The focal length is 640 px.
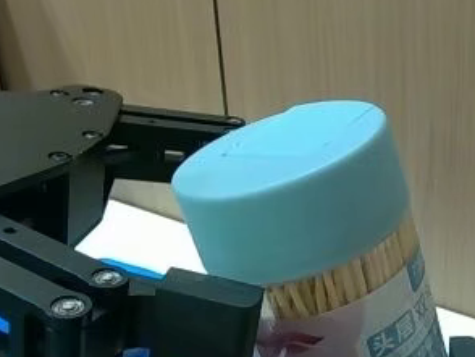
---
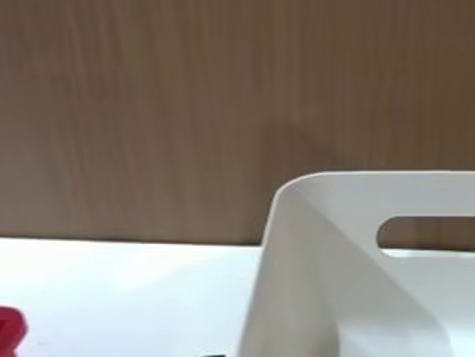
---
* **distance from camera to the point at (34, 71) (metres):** 0.483
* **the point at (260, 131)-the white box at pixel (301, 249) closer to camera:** white box at pixel (301, 249)
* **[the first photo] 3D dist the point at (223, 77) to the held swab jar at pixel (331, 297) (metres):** 0.579
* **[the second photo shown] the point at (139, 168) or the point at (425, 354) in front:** point at (425, 354)
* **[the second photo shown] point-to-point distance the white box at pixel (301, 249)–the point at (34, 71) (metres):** 0.240
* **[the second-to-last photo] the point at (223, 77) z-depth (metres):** 0.680
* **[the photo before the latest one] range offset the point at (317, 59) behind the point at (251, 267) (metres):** 0.474
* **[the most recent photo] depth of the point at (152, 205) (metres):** 0.522
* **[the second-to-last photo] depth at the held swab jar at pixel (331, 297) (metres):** 0.116
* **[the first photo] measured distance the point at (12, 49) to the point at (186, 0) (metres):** 0.348
